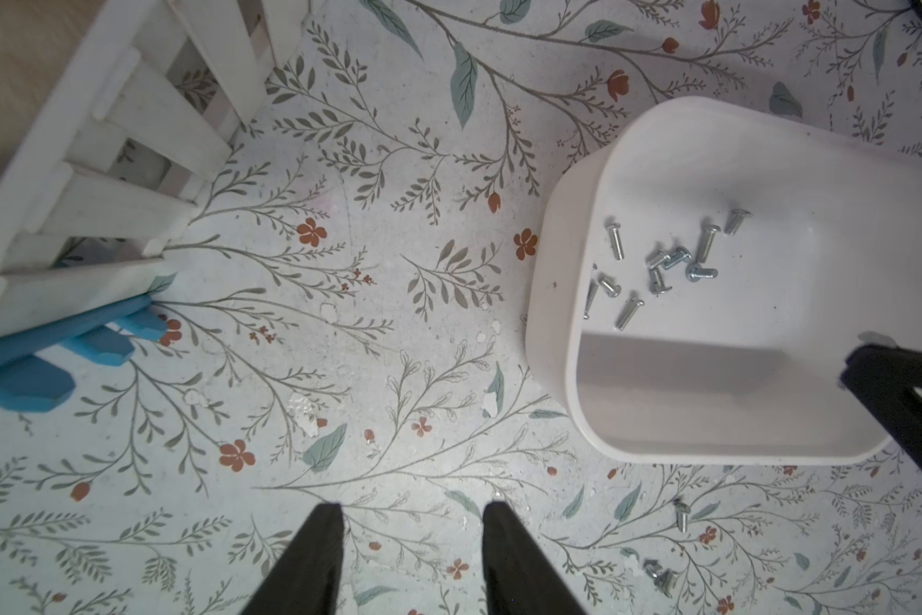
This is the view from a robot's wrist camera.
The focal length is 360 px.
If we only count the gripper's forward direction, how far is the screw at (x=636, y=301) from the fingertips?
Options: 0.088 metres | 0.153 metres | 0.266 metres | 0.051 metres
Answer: 0.153 metres
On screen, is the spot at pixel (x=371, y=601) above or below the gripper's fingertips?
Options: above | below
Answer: below
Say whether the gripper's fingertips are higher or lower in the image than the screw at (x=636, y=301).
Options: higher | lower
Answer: lower
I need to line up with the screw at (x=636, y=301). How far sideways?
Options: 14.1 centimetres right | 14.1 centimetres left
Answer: 14.1 centimetres right
